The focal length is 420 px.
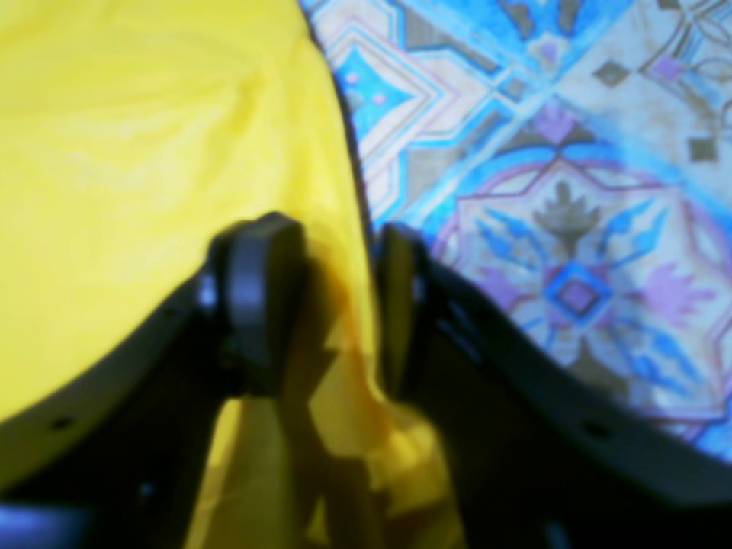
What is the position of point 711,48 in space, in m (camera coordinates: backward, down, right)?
(-0.133, -0.067, 0.102)

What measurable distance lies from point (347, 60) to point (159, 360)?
121 millimetres

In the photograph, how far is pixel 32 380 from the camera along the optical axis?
0.401 feet

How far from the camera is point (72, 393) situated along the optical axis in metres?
0.06

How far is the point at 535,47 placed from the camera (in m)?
0.14

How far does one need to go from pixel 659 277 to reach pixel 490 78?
0.250 feet

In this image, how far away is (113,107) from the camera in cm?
14.6

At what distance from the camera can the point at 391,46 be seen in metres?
0.14

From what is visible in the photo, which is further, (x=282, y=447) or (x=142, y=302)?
(x=142, y=302)

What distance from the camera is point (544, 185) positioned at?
126mm

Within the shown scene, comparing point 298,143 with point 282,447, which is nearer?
point 282,447

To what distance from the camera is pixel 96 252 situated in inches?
5.19

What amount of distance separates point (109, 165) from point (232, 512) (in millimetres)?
120

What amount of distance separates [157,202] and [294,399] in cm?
8.3

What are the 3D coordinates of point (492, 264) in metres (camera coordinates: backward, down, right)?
(-0.121, -0.003, 0.035)

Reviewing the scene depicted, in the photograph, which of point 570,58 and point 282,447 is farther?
point 570,58

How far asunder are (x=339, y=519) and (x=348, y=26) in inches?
6.10

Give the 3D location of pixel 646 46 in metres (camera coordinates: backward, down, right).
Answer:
(-0.135, -0.069, 0.085)

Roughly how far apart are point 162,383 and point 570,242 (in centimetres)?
10.8

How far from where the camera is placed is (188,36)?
153 millimetres

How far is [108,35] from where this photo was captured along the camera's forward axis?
0.514ft
